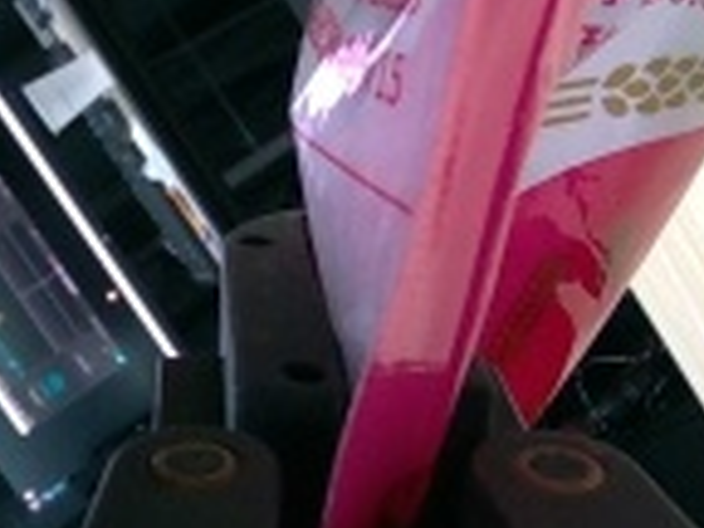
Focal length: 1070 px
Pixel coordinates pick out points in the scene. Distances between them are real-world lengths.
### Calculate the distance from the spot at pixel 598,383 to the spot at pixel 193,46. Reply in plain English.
Straight-line distance, the spot at pixel 598,383 to the spot at pixel 193,46: 1.02m.

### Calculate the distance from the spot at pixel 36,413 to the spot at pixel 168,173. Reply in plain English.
Straight-line distance, the spot at pixel 36,413 to the spot at pixel 168,173: 0.69m.

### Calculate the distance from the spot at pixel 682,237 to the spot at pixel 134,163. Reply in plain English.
Straight-line distance, the spot at pixel 682,237 to the spot at pixel 134,163: 1.25m.

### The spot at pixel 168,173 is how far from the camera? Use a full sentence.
From the lens, the spot at pixel 168,173 is about 1.38m away.

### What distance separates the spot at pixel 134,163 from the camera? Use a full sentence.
Along the camera's viewing axis, the spot at pixel 134,163 is 1.65m out.

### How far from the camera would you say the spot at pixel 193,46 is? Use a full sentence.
From where the picture was taken, the spot at pixel 193,46 is about 2.08m away.

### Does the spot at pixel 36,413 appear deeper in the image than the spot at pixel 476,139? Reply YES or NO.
YES

